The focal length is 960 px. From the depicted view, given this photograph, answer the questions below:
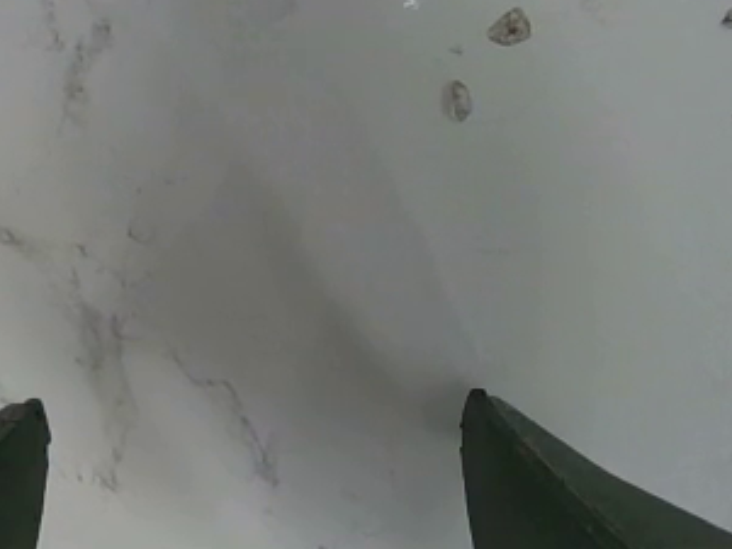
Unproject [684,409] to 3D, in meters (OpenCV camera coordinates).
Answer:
(0.047, 0.020, 0.147)

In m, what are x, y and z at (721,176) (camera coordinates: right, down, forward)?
(0.048, -0.013, 0.135)

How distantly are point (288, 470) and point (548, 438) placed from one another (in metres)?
0.054

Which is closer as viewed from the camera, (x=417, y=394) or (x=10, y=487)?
(x=10, y=487)

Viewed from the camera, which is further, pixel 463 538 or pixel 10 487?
pixel 463 538

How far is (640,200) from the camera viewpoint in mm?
138

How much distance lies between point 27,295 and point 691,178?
0.107 m

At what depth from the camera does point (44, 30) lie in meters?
0.144

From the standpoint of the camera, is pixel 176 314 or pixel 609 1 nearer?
pixel 609 1

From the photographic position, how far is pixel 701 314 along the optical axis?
0.466ft

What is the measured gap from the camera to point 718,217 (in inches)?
5.39

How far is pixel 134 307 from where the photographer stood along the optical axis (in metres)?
0.158

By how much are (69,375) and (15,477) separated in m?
0.042

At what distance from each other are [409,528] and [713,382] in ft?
0.179

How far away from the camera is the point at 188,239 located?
152mm

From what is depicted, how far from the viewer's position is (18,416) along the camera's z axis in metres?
0.130

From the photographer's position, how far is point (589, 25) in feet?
0.429

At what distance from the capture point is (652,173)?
0.446ft

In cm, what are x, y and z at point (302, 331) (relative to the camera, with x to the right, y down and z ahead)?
(-1.0, 0.9, 15.4)

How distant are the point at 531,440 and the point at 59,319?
0.277ft

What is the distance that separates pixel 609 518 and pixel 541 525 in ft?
0.049
